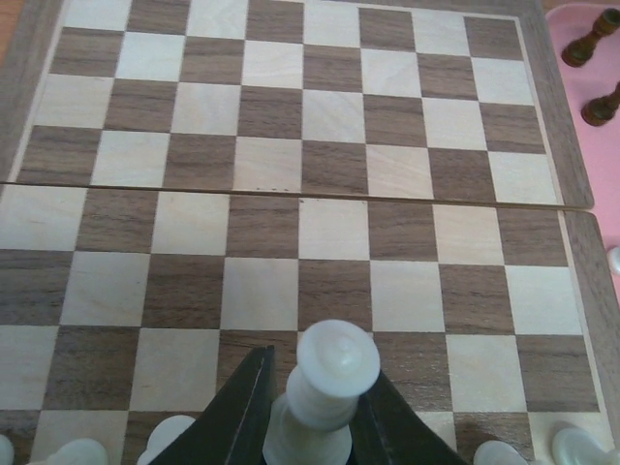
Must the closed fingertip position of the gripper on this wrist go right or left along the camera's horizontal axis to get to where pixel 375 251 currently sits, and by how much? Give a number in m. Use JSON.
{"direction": "right", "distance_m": 0.029}

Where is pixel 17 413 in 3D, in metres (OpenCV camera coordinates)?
(-0.103, 0.064, 0.134)

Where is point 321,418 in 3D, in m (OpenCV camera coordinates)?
(0.003, 0.032, 0.066)

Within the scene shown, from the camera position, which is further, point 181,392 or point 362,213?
point 362,213

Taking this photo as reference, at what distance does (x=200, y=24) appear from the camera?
0.198 meters

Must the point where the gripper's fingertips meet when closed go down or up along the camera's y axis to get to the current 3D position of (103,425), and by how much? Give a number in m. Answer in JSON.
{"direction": "down", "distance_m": 0.034}

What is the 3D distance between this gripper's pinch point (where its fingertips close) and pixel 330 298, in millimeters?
62

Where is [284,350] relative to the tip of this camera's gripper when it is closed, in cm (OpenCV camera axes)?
(-0.9, 1.1, 5.3)

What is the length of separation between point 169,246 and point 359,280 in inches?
3.19

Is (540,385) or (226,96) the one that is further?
(226,96)

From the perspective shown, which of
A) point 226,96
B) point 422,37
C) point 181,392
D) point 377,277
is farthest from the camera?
point 422,37

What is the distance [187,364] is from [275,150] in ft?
0.326

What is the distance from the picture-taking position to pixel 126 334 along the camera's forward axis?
145 millimetres

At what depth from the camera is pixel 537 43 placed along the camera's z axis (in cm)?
21.3

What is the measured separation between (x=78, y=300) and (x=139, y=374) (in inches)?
1.50

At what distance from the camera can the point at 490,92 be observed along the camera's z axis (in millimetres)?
199

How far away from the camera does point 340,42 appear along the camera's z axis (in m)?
0.202

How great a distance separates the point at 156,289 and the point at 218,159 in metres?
0.063

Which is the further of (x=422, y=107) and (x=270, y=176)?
(x=422, y=107)

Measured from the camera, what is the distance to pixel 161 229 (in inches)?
6.28

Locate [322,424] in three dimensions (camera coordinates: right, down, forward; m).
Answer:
(0.003, 0.034, 0.067)

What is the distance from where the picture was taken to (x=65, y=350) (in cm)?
14.1

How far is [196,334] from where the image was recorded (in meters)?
0.147

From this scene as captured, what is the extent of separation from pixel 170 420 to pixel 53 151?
0.126m

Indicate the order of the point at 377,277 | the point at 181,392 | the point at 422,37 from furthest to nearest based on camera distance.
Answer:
1. the point at 422,37
2. the point at 377,277
3. the point at 181,392

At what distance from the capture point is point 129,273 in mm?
153

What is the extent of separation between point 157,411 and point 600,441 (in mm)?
171
